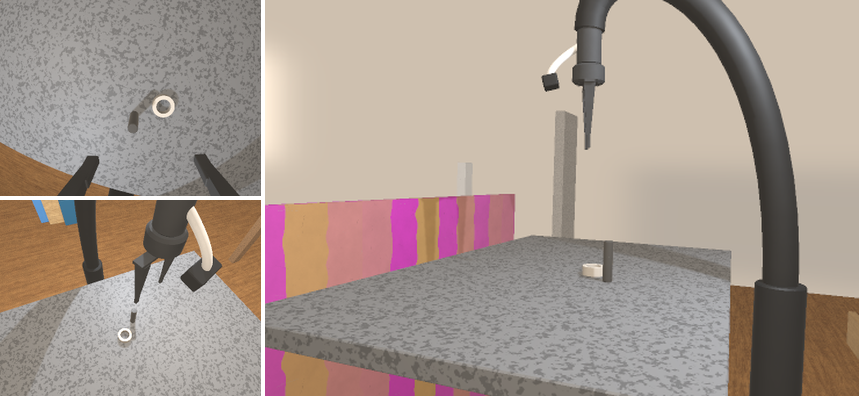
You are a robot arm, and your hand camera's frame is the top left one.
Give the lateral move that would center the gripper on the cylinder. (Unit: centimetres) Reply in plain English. The left-right offset of the cylinder with respect to the end effector is 2.3 centimetres left.
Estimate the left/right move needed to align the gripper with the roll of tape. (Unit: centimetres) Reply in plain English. The side-to-side move that centers the gripper on the roll of tape is 4.9 centimetres right.
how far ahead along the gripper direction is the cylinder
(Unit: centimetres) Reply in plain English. Looking down the gripper's axis, the fingertips are behind the cylinder by 18.9 centimetres.
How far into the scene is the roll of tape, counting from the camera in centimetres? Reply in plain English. From the look of it, the roll of tape is 39.2 centimetres from the camera.
